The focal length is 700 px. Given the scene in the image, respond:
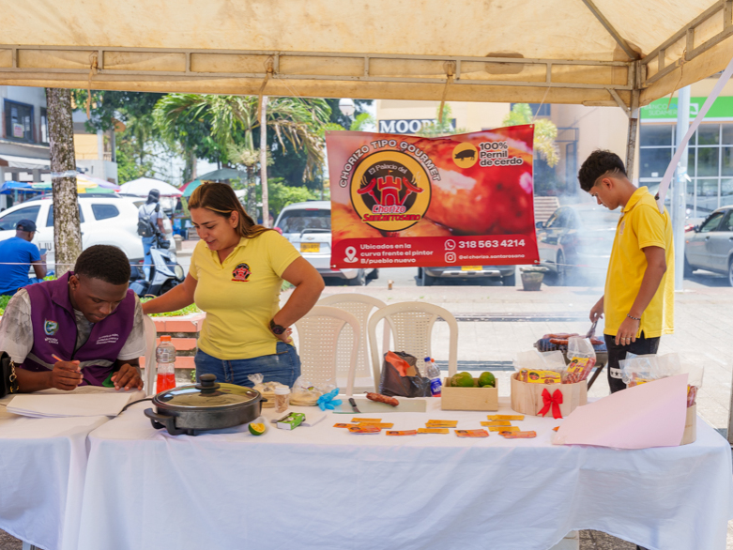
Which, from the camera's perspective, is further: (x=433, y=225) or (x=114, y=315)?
(x=433, y=225)

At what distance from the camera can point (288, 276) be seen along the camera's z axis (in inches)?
125

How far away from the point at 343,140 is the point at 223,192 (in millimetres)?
1486

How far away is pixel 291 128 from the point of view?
17.4 meters

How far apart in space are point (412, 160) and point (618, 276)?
1563 millimetres

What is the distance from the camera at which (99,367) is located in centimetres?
311

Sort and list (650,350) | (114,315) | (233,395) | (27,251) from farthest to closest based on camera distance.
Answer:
(27,251) > (650,350) > (114,315) > (233,395)

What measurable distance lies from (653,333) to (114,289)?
8.53 feet

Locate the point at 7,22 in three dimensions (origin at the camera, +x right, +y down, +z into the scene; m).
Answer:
(-2.18, -1.53, 4.32)

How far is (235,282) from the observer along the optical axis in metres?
3.14

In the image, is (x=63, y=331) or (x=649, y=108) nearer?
(x=63, y=331)

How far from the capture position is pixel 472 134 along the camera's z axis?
443 centimetres

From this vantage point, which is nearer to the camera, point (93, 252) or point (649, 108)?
point (93, 252)

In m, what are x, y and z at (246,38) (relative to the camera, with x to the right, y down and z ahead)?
(-0.75, -1.48, 4.42)

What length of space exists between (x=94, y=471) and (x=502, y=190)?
3103 millimetres

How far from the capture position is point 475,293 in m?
12.9

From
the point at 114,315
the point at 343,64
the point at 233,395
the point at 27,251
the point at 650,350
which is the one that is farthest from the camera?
the point at 27,251

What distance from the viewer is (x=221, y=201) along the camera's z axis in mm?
3141

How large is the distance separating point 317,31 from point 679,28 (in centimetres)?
214

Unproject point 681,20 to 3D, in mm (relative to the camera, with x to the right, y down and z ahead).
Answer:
(1772, -1432, 3879)

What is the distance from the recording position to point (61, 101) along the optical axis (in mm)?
7109

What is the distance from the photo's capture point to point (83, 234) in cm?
1298

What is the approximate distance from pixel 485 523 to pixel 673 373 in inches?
34.0
